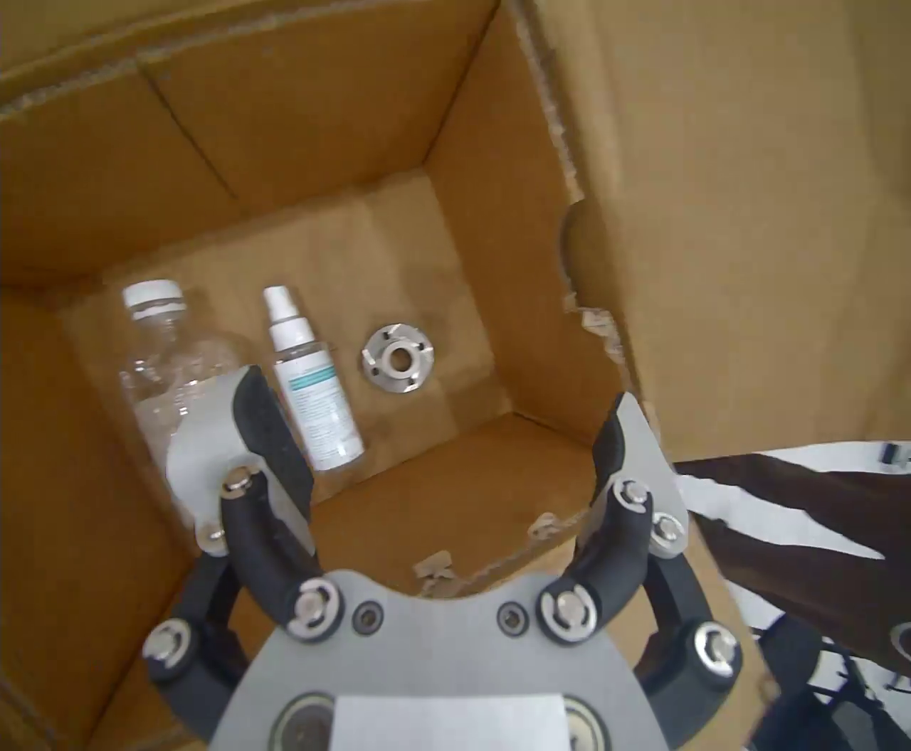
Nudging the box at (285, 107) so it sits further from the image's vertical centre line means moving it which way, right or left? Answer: left
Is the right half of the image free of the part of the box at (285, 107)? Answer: yes
